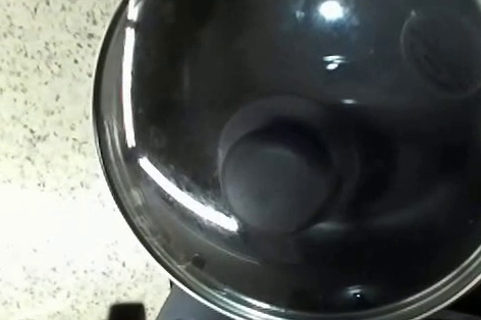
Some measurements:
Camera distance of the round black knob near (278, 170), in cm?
It's 27.7cm away.
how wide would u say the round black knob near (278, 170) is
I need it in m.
About 0.043m, judging by the image.
